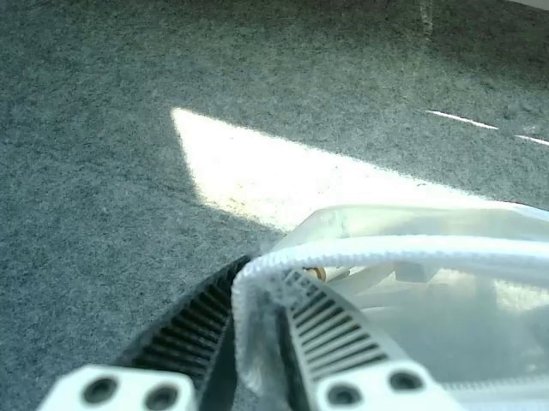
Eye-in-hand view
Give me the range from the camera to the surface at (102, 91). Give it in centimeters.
About 29.0 cm.
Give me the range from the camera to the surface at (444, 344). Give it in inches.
About 8.8 in.
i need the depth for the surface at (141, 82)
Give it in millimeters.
About 293 mm.
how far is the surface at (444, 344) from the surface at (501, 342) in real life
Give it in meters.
About 0.033 m.
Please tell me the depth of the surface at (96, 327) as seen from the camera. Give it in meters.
About 0.234 m.
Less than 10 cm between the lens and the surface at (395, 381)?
Yes.
